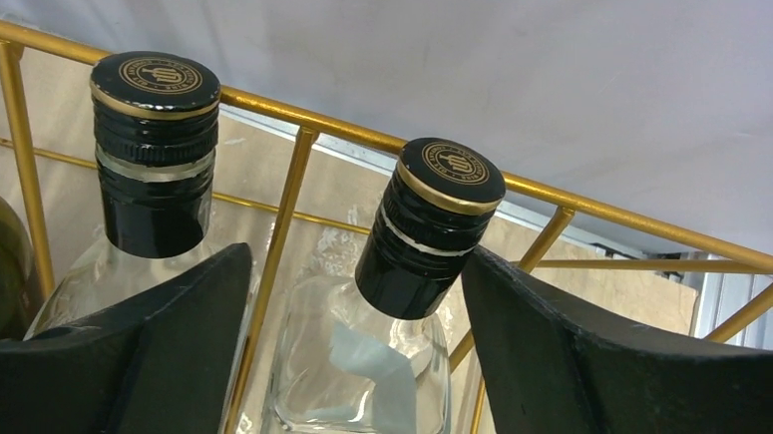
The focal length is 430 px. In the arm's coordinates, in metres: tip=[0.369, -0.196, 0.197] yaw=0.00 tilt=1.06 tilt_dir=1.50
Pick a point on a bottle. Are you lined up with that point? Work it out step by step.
Bottle: pixel (360, 369)
Spot straight below the gripper: (352, 277)
Error right in the picture ≈ 0.004 m
Error up in the picture ≈ -0.030 m
Picture right, in the arm's axes = (cos(yaw), sin(yaw)) = (cos(0.00), sin(0.00)) = (1.000, 0.000)
Picture up, in the arm's axes = (-sin(yaw), cos(yaw)) = (0.000, 1.000)
Move = error right · picture right + error up · picture up = 0.004 · (1.000, 0.000) + (-0.030) · (0.000, 1.000) = (0.004, -0.030) m
Goal = tip + move = (0.369, -0.196) + (0.004, -0.030) = (0.373, -0.226) m
Distance to move = √(0.004² + (-0.030)²) = 0.030 m
Lined up (within 0.02 m)? 0.030 ≥ 0.02, so no
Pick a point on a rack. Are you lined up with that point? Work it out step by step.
Rack: pixel (13, 37)
Spot straight below the gripper: (352, 277)
Error right in the picture ≈ -0.097 m
Error up in the picture ≈ 0.061 m
Picture right, in the arm's axes = (cos(yaw), sin(yaw)) = (cos(0.00), sin(0.00)) = (1.000, 0.000)
Picture up, in the arm's axes = (-sin(yaw), cos(yaw)) = (0.000, 1.000)
Move = error right · picture right + error up · picture up = -0.097 · (1.000, 0.000) + 0.061 · (0.000, 1.000) = (-0.097, 0.061) m
Goal = tip + move = (0.369, -0.196) + (-0.097, 0.061) = (0.272, -0.135) m
Distance to move = √((-0.097)² + 0.061²) = 0.115 m
Lined up (within 0.02 m)? 0.115 ≥ 0.02, so no
